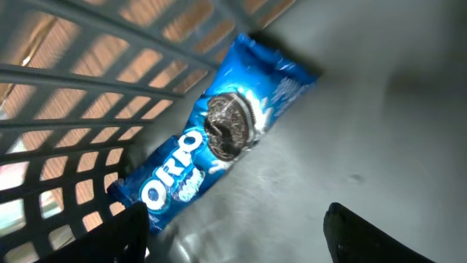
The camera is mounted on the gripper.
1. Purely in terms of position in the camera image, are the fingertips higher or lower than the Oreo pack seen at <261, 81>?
lower
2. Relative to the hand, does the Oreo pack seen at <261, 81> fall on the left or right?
right
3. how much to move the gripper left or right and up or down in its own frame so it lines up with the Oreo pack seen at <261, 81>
16 millimeters to the right; 38 millimeters up
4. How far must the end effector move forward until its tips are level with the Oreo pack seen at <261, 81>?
~67 millimeters
